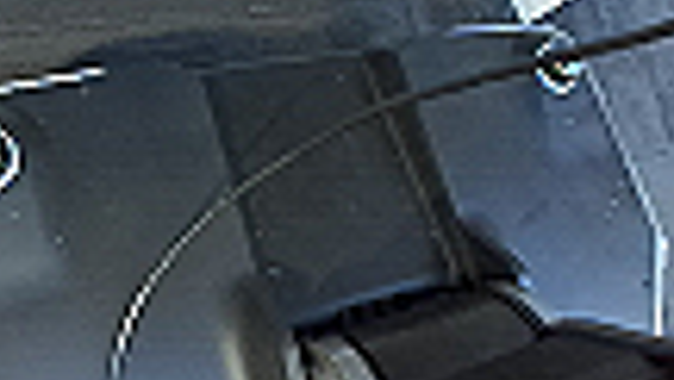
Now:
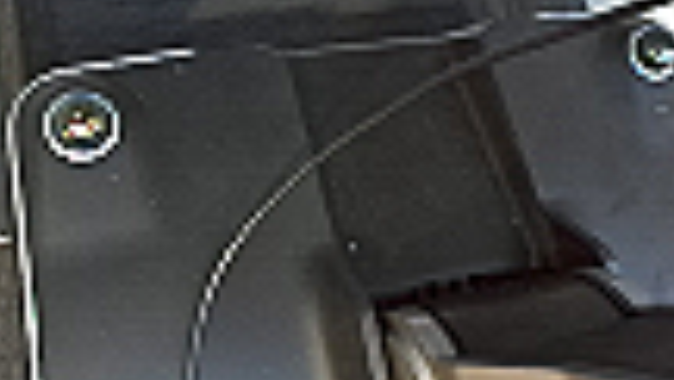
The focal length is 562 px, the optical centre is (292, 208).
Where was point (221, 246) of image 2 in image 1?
[138, 281]
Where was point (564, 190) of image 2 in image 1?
[479, 205]
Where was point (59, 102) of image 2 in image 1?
out of view
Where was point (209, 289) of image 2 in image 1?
[122, 334]
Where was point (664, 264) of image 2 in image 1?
[572, 272]
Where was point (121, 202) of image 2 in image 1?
[23, 241]
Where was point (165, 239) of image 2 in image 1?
[73, 279]
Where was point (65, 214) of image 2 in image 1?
out of view
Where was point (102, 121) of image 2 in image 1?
out of view
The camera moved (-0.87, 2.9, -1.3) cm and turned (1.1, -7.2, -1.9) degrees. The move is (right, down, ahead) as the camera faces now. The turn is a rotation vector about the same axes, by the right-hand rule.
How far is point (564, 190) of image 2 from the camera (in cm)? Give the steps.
Match in image 1: (479, 205)
Lens distortion: small
With the camera's turn undone = (479, 205) rotated by (-1.1, 7.2, 1.9) degrees = (561, 224)
Shift in y = 224 - 190 = 34 px
Pixels from centre = 224 - 208 = 16 px
Depth = (focal length × move down - pixels from centre × move ahead) / shift = (562 × 2.9 - 16 × (-1.3)) / 34 = (1629.8 - (-20.8)) / 34 = 1650.6 / 34 = 48.5 cm
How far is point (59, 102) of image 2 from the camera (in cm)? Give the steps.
Match in image 1: out of view, so can't triangulate
Estimated depth ≈ 40.9 cm
